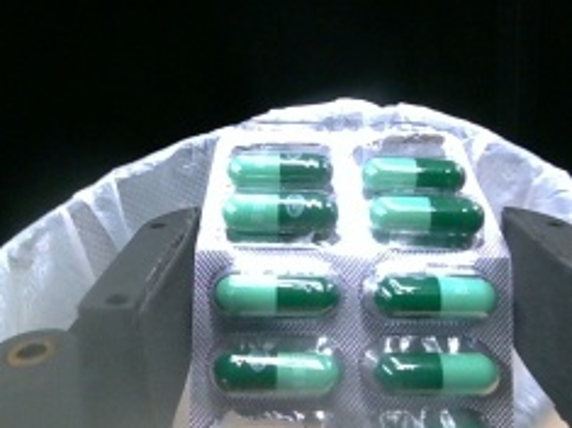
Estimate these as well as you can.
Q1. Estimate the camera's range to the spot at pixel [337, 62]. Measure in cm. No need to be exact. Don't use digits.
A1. Ninety centimetres

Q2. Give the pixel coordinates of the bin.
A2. [52, 254]

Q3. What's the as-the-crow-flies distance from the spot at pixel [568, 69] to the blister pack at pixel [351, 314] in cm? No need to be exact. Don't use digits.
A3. One hundred twenty-two centimetres

